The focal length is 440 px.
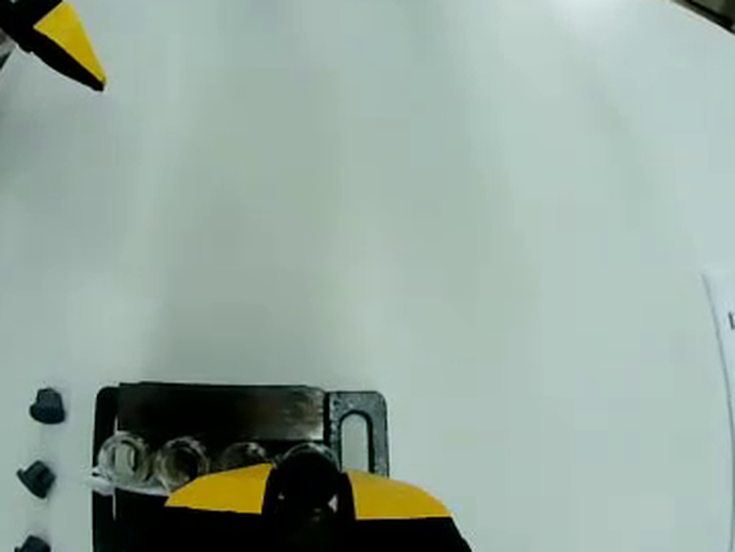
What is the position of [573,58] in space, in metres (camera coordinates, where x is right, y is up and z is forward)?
(0.195, 0.191, 0.331)

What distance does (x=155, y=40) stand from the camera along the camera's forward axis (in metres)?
0.283

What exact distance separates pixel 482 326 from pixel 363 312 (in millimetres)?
63

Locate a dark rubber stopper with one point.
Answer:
[305,476]

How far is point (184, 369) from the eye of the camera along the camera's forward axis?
0.193m

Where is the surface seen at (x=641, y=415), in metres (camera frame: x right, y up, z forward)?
(0.164, -0.081, 0.213)

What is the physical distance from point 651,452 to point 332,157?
263 millimetres

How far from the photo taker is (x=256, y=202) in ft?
0.765

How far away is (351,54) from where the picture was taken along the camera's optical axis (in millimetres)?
292

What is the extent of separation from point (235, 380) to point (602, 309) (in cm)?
20.8

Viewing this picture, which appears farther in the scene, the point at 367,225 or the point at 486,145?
the point at 486,145

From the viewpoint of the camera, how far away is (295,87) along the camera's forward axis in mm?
272

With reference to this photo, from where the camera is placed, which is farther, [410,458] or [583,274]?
[583,274]

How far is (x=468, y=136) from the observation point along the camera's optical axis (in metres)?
0.271

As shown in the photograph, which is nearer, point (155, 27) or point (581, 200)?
point (581, 200)

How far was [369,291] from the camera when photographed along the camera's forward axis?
0.221 metres

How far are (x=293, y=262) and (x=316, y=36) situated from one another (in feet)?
0.629

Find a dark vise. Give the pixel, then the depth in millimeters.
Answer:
(239, 406), 149 millimeters

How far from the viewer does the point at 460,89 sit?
289 millimetres
